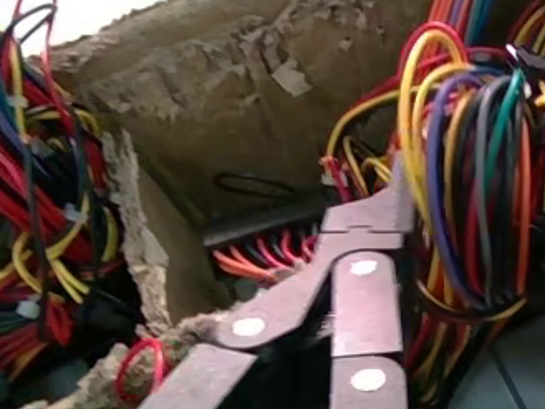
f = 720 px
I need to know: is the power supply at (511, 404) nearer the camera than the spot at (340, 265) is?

no

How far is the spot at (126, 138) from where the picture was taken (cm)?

Depth: 23.3 cm.

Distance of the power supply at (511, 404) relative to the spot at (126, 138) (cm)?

Close to 16.3 cm.

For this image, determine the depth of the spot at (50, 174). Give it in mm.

Approximately 214 mm.

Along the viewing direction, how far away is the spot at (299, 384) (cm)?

Roughly 10.3 cm from the viewpoint.

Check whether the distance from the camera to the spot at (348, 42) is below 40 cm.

yes

